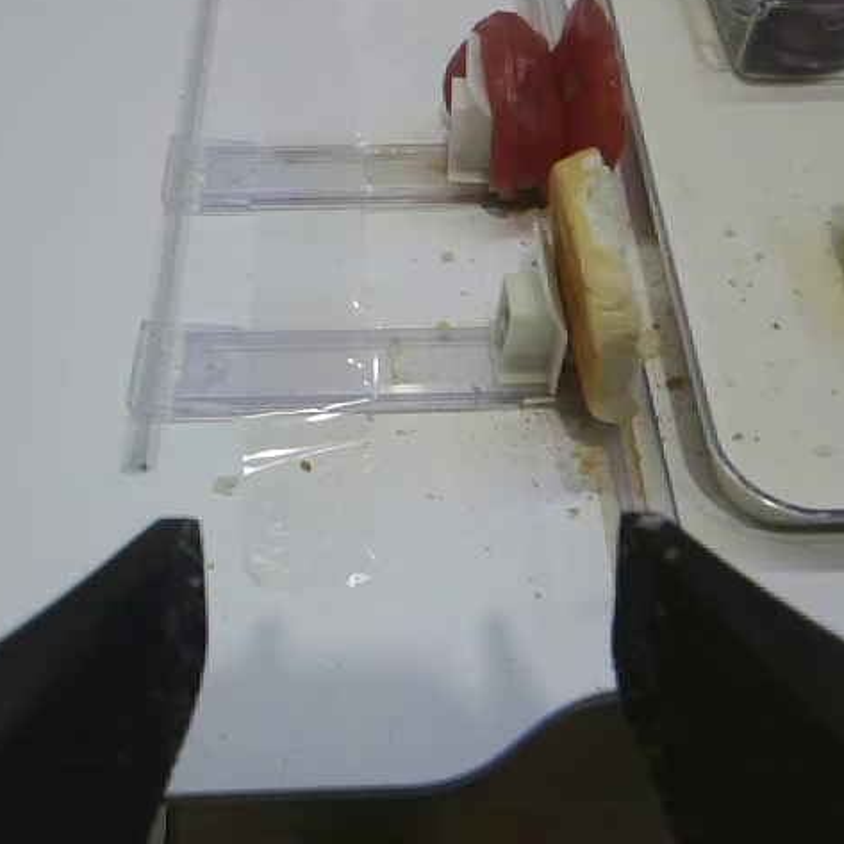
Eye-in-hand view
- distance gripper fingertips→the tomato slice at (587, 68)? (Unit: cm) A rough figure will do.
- 27cm
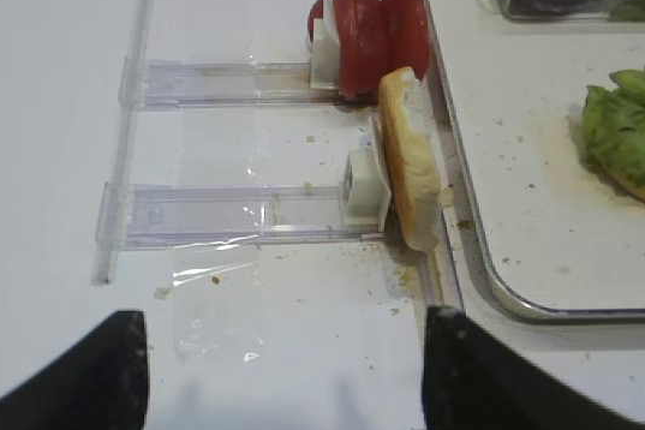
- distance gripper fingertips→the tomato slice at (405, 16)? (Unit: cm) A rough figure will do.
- 27cm
